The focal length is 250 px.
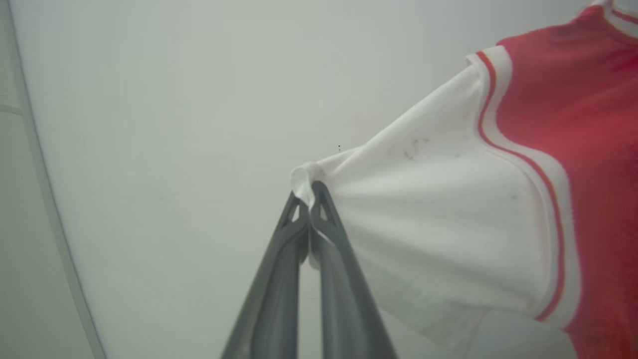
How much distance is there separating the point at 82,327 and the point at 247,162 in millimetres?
640

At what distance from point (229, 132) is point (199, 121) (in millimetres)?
73

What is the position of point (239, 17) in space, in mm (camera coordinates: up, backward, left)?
(368, -564, 181)

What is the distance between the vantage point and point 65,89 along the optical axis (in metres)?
0.544

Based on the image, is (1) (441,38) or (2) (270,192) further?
(2) (270,192)

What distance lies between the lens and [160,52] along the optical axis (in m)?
0.565

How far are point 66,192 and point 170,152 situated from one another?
0.284 meters

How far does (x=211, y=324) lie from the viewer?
631 millimetres

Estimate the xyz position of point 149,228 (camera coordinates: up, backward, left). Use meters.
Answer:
(-0.155, -0.667, 0.467)

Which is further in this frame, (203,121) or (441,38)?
(203,121)

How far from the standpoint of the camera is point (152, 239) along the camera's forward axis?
663mm

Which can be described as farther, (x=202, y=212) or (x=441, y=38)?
(x=202, y=212)

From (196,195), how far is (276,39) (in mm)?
453

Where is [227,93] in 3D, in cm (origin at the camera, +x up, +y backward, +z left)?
(19.0, -57.9, 21.4)

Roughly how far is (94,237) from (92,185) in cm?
14.3

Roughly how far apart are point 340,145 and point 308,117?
0.340ft

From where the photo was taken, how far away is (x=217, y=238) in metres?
0.649

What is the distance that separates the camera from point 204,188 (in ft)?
2.173

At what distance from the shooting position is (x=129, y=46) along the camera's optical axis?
0.558 metres

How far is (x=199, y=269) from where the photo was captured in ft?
2.117

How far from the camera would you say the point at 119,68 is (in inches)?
21.96
